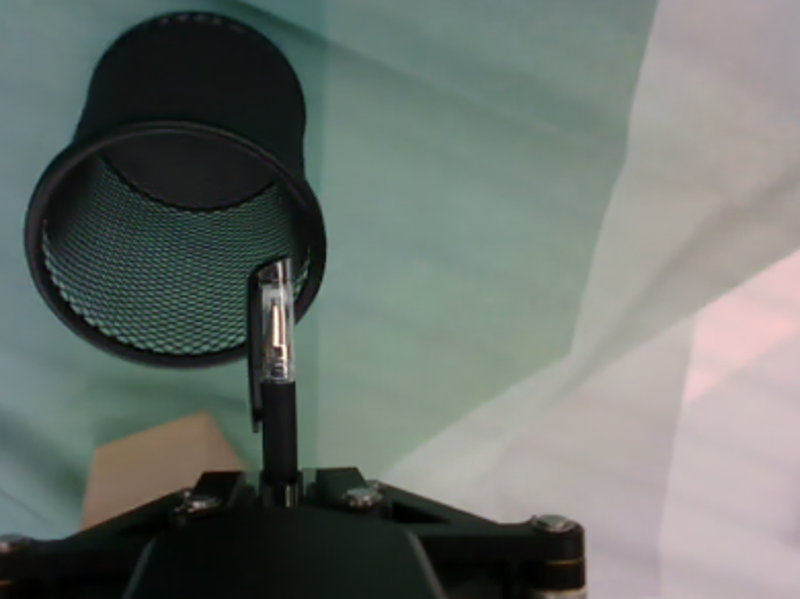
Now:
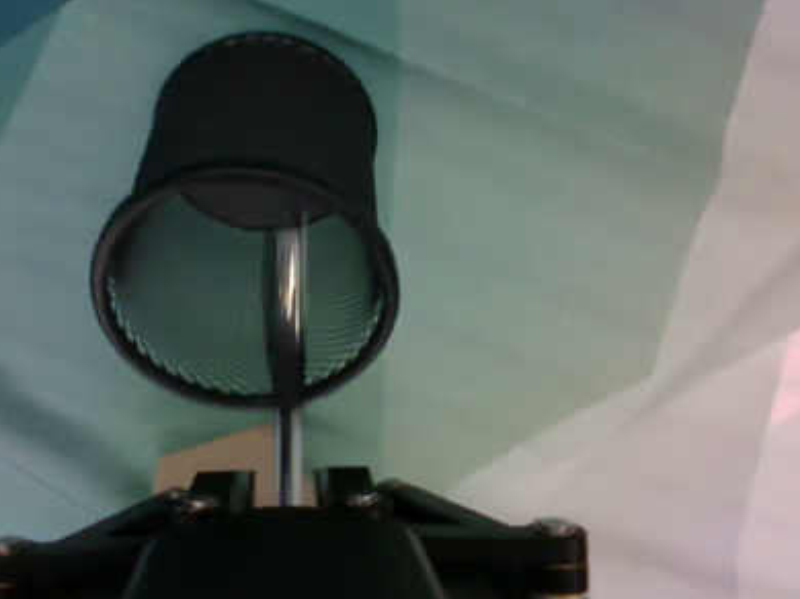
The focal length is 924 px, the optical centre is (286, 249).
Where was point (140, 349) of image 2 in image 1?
[75, 309]
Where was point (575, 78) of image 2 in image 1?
[490, 60]
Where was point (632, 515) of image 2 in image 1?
[558, 496]
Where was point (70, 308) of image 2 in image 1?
[5, 294]
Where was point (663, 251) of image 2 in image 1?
[577, 229]
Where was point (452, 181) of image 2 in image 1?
[378, 161]
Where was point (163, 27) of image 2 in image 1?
[96, 7]
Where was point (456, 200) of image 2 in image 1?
[382, 179]
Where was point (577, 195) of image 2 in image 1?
[496, 175]
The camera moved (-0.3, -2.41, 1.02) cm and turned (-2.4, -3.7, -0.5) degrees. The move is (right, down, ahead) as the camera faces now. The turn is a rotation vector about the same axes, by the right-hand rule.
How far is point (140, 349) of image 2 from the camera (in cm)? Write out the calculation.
Same point in image 1: (75, 309)
Lens distortion: small
Corrected for the turn = (75, 309) rotated by (2.4, 3.7, 0.5) degrees = (137, 268)
Disparity in y = 268 - 349 = -81 px
Pixels from centre = 268 - 249 = 19 px
Depth = (focal length * move down - pixels from centre * move ahead) / disparity = (924 * (-2.41) - 19 * 1.02) / (-81) = (-2226.84 - 19.38) / (-81) = -2246.22 / (-81) = 27.7 cm
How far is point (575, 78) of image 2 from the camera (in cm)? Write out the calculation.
Same point in image 1: (490, 60)
Lens distortion: small
Corrected for the turn = (490, 60) rotated by (2.4, 3.7, 0.5) degrees = (558, 18)
Disparity in y = 18 - 78 = -60 px
Pixels from centre = 18 - 249 = -231 px
Depth = (focal length * move down - pixels from centre * move ahead) / disparity = (924 * (-2.41) - (-231) * 1.02) / (-60) = (-2226.84 - (-235.62)) / (-60) = -1991.22 / (-60) = 33.2 cm
